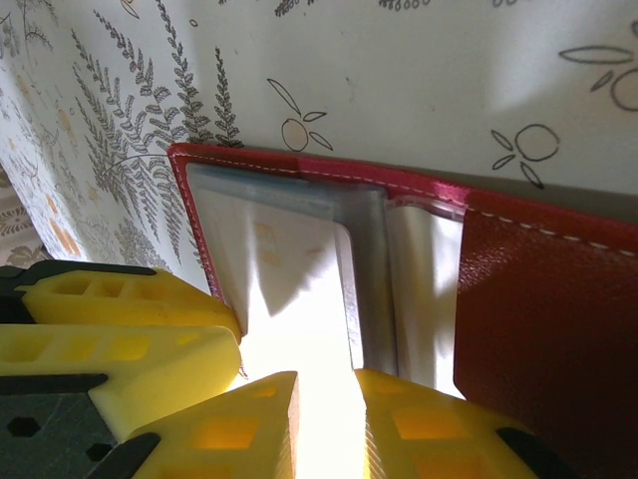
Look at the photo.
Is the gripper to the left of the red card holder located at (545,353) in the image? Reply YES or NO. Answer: YES
